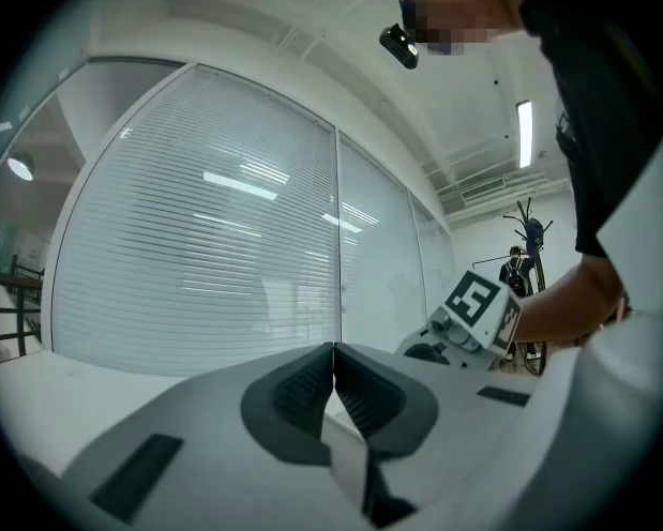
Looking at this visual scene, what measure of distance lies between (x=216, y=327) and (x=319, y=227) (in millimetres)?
593

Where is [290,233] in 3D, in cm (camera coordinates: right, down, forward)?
(-17.1, -13.3, 66.1)

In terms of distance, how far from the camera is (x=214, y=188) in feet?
1.565

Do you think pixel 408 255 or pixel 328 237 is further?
pixel 408 255

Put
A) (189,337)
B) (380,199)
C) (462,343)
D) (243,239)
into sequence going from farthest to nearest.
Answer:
(380,199) > (243,239) > (189,337) > (462,343)

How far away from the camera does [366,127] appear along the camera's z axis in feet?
4.837

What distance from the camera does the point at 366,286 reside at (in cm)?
90.8

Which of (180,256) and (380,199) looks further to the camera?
(380,199)

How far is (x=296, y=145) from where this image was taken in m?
0.773

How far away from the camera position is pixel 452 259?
2541 millimetres

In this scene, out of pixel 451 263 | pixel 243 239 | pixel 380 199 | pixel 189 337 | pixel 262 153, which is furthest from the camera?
pixel 451 263

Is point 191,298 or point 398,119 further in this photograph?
point 398,119

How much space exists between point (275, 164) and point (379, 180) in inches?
39.58

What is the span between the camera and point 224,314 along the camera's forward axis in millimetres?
444

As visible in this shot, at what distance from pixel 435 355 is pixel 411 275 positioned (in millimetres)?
1236

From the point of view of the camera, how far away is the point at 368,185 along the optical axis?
3.869 ft

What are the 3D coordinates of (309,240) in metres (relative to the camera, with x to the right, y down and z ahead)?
(-0.101, -0.113, 0.716)

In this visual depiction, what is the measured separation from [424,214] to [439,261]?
66.6 cm

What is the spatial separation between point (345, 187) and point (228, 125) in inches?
28.92

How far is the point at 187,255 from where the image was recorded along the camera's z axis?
15.60 inches

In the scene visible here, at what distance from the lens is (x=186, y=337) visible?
1.152 ft

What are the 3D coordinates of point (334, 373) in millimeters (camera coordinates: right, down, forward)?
(2, 72, 97)

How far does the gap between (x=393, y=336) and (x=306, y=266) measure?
0.767 meters
